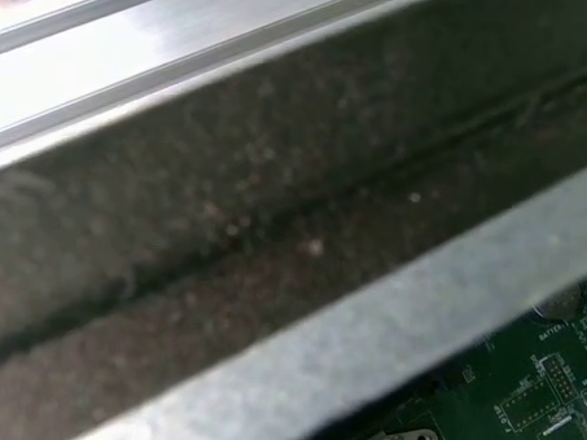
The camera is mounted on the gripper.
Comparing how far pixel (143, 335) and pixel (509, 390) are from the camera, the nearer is pixel (143, 335).
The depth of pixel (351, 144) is 27 mm.
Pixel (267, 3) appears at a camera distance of 222 mm.
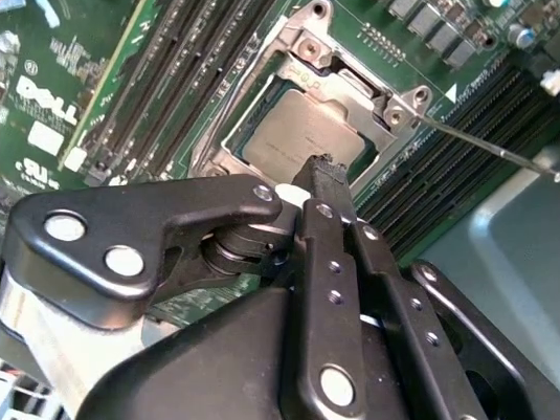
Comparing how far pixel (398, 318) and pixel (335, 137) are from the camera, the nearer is pixel (398, 318).
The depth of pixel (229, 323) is 74 mm.
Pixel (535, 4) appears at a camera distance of 154 mm.
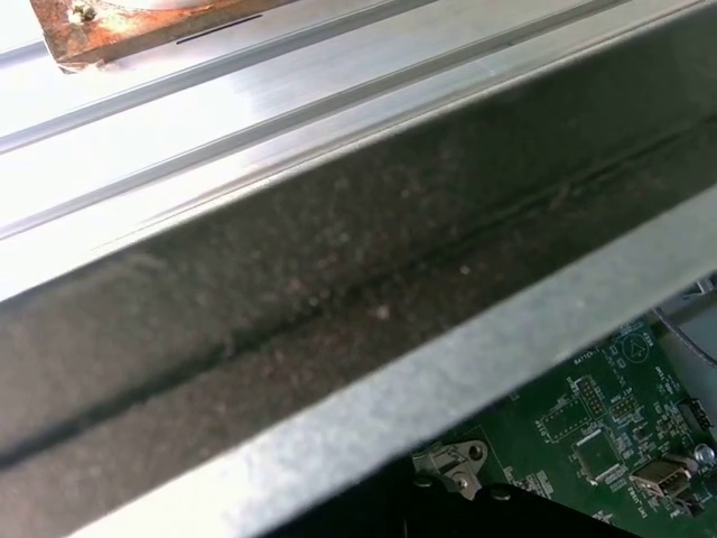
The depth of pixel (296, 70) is 216 mm.
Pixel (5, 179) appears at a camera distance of 190 mm.
